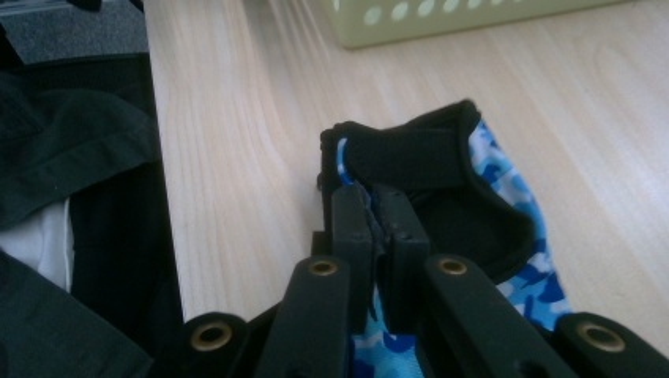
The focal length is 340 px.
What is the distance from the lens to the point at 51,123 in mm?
267

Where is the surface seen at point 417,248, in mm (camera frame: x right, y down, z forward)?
(18, 13, 72)

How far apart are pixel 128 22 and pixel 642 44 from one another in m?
1.211

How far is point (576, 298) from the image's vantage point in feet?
0.474

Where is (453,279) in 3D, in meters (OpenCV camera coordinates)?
(0.023, 0.017, 0.065)

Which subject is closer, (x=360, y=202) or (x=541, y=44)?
(x=360, y=202)

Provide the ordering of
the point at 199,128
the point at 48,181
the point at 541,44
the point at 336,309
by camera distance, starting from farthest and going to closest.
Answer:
1. the point at 48,181
2. the point at 541,44
3. the point at 199,128
4. the point at 336,309

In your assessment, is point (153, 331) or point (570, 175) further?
point (153, 331)

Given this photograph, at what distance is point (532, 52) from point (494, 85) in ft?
0.131

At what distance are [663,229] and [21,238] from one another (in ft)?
1.193

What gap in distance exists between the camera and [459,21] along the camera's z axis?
0.639 ft

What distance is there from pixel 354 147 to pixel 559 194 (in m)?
0.118

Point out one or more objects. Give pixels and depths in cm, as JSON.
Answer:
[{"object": "empty pale yellow perforated basket", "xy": [442, 21], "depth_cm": 19.1}]

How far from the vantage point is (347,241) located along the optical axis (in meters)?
0.074

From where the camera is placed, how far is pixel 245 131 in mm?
165

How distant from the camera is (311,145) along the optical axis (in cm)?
16.5

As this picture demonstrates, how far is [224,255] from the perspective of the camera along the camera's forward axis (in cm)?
14.0

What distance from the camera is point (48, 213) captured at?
23.1 centimetres
